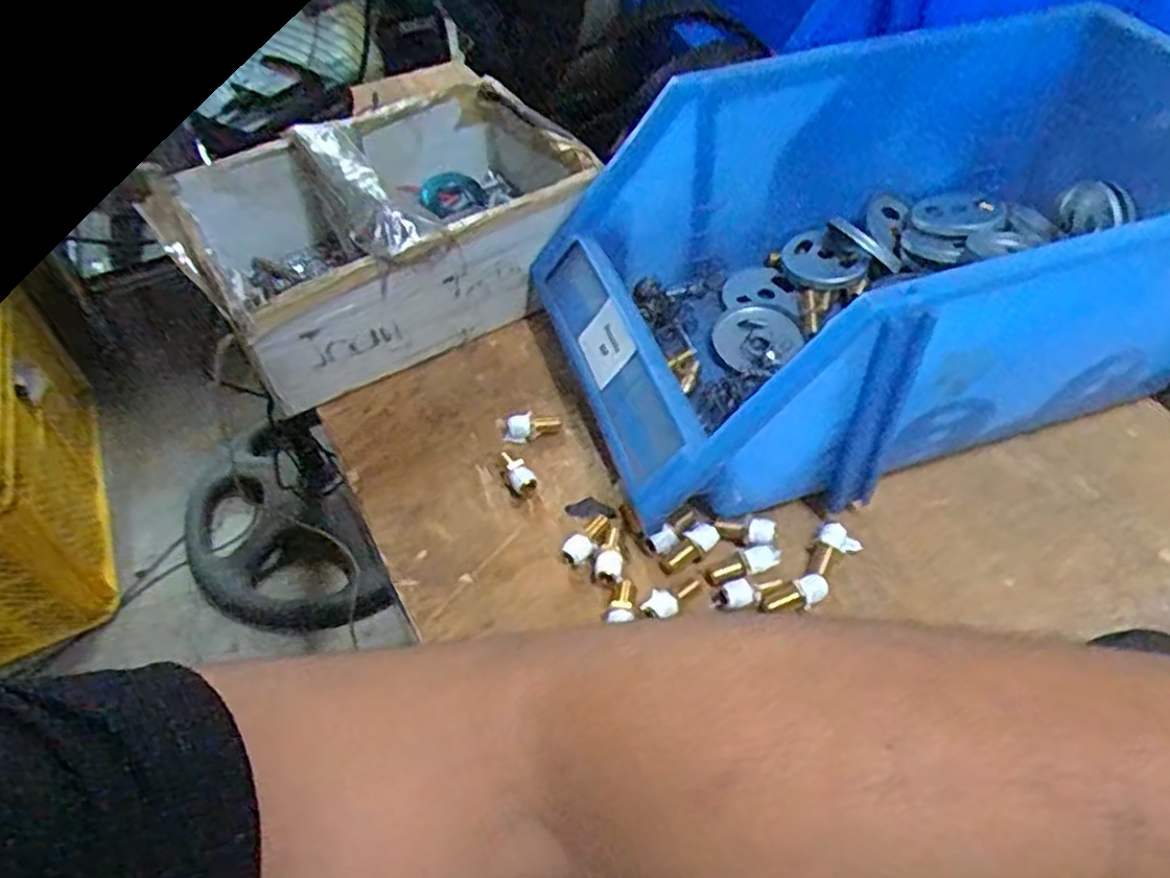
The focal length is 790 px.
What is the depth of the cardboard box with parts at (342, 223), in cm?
46.7
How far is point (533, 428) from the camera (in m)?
0.403
